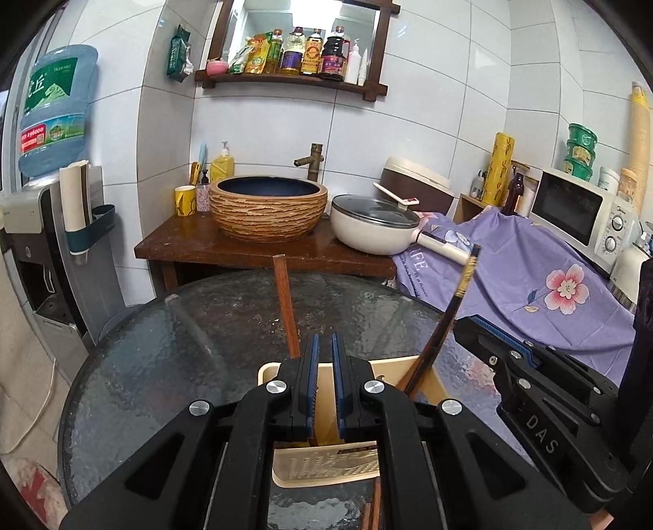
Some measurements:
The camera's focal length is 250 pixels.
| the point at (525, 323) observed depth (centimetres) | 55.0 |
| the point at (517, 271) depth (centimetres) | 67.5 |
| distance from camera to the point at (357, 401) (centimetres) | 7.6 |
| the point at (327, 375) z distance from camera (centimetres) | 19.4 |
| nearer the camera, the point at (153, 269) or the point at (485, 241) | point at (153, 269) |
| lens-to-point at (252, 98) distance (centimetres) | 79.8 |
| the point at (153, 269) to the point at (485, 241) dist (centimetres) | 122.3 |
